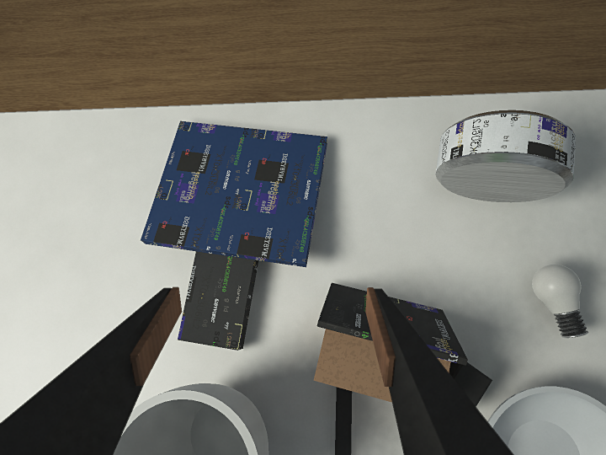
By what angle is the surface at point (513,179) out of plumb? approx. 0°
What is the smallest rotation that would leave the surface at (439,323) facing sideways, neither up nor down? approx. 21°
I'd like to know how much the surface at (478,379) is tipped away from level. approx. 1°
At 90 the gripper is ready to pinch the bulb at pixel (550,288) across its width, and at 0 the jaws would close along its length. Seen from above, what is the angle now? approx. 77°
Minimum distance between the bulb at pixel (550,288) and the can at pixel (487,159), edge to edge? approx. 1.9 inches
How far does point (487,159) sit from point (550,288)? approx. 4.1 inches
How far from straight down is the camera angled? approx. 13°
